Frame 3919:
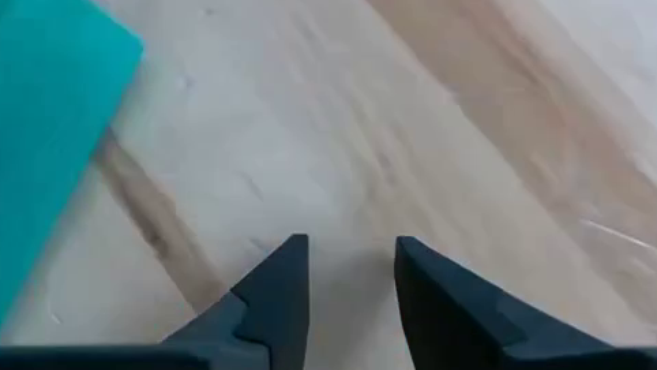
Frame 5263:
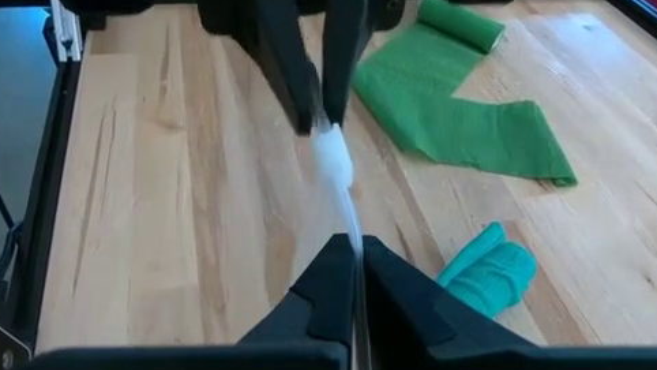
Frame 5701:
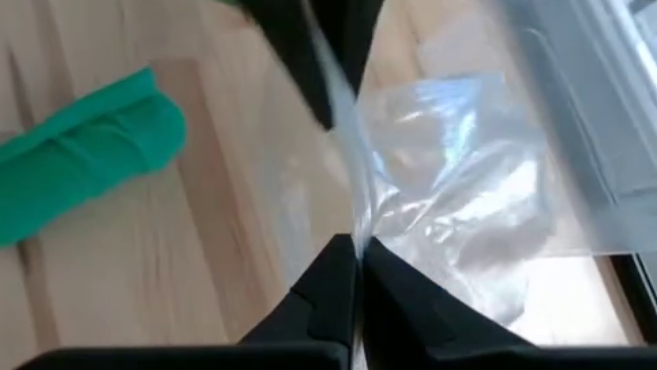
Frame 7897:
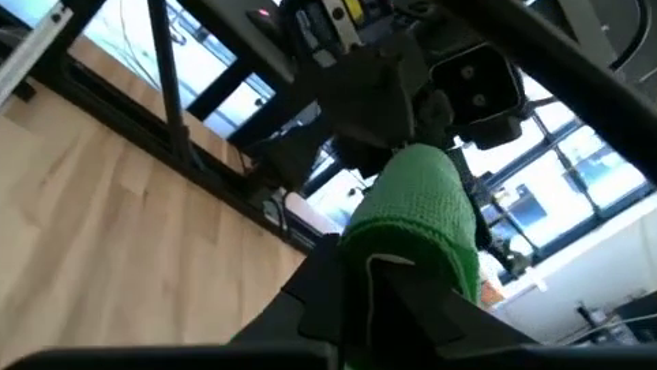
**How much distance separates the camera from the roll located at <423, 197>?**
About 0.100 m

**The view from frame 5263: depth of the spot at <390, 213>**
About 0.352 m

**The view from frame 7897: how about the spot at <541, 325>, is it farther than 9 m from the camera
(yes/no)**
No

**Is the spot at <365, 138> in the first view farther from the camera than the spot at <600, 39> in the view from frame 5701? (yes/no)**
No

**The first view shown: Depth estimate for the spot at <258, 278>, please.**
About 0.080 m

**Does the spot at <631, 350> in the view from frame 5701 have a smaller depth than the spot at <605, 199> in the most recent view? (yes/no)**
Yes

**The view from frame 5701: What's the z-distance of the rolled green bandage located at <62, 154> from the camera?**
About 0.195 m

